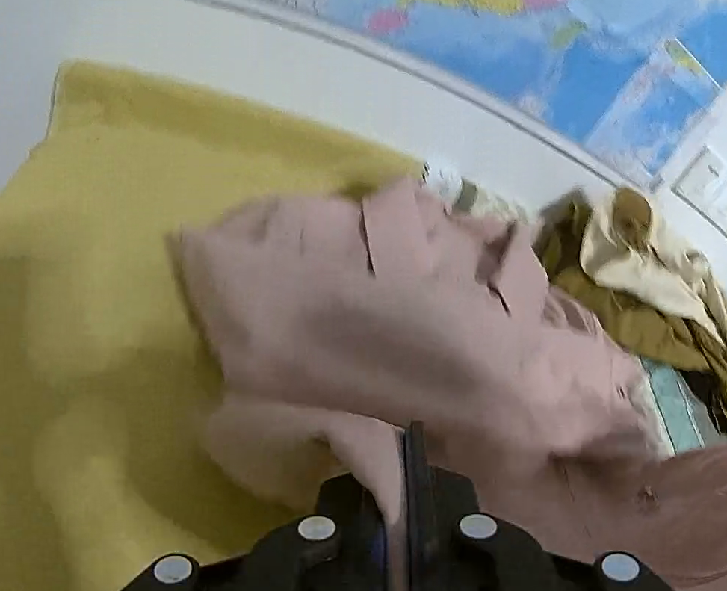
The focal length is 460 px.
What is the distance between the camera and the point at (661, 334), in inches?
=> 19.3 in
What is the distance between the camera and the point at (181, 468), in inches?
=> 8.6 in
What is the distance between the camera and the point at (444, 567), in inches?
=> 2.8 in
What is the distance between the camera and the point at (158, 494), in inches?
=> 8.0 in
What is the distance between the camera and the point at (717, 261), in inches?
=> 24.4 in
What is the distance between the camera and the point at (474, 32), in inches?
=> 15.8 in
